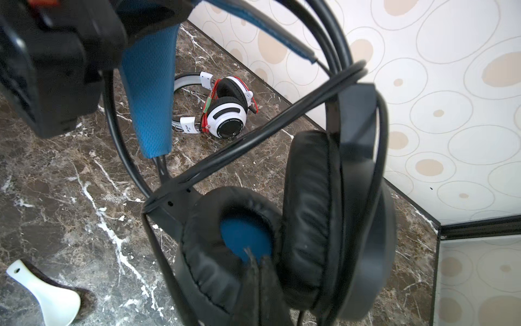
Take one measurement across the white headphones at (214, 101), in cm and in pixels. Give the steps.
Real size ≈ 13.5 cm
Edge pixels: (210, 133), (218, 79)
Size in the image = √((218 - 210)² + (133 - 79)²) = 55 px
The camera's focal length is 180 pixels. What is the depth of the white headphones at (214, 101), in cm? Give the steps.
Depth = focal length · real size / size in the image = 180 · 13.5 / 55 = 44.2 cm
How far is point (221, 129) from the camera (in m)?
0.42
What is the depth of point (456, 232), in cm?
53.9
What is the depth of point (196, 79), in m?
0.50
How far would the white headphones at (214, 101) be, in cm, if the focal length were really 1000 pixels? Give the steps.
Depth = focal length · real size / size in the image = 1000 · 13.5 / 55 = 245.5 cm
